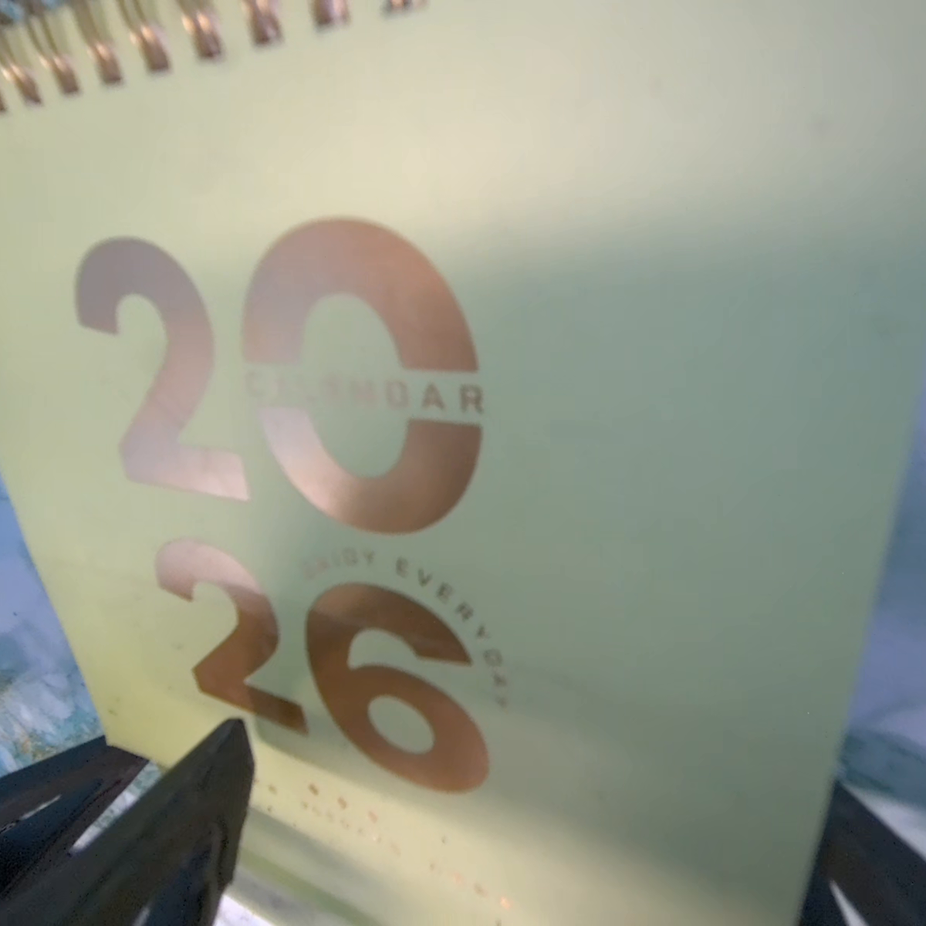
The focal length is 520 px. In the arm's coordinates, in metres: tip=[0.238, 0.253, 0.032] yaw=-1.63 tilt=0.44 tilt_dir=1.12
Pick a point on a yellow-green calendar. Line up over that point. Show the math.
Yellow-green calendar: at (438, 313)
Going straight down, the gripper lands at: (483, 748)
Gap right in the picture ≈ 0.000 m
Gap up in the picture ≈ 0.073 m
Picture right, in the arm's axes = (cos(yaw), sin(yaw)) = (cos(-1.63), sin(-1.63)) = (-0.059, -0.998)
Picture up, in the arm's axes = (-sin(yaw), cos(yaw)) = (0.998, -0.059)
Move = gap right · picture right + gap up · picture up = 0.000 · (-0.059, -0.998) + 0.073 · (0.998, -0.059) = (0.073, -0.004) m
Target = tip + move = (0.238, 0.253) + (0.073, -0.004) = (0.311, 0.249) m
Distance to move = √(0.073² + (-0.004)²) = 0.073 m
Lined up before the move (within 0.02 m)? 0.073 ≥ 0.02, so no
